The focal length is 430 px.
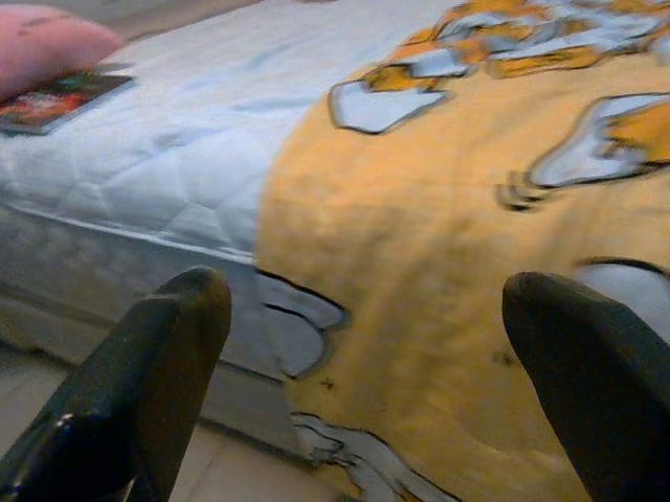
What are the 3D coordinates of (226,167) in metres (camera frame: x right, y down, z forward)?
(-0.122, -0.087, 0.471)

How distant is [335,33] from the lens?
0.84 metres

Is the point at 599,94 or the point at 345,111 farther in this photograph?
the point at 345,111

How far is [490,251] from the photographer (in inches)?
12.65

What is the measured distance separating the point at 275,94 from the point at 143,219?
0.793ft

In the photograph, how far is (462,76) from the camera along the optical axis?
476 millimetres

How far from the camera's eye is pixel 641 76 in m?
0.40

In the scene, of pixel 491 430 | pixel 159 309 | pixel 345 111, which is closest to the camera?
pixel 159 309

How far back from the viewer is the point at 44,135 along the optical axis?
0.64 m

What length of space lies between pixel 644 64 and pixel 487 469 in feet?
1.40

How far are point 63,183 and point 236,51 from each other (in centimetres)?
44.3

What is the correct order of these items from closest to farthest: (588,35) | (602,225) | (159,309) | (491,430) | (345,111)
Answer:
(159,309) → (602,225) → (491,430) → (345,111) → (588,35)

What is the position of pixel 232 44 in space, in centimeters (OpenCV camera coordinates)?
(-22.4, -43.7, 91.3)

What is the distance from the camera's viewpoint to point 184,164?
1.640ft

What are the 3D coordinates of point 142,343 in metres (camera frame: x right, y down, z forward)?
(-0.030, 0.015, 0.065)

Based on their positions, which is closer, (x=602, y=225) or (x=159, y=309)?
(x=159, y=309)

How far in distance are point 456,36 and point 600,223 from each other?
0.46m

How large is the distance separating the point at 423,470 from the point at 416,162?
1.027 feet

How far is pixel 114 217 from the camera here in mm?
550

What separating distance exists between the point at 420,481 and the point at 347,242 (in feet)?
0.93

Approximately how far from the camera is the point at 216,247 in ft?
1.53

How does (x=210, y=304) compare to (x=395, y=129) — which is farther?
(x=395, y=129)

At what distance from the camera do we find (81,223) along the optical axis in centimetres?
59.1
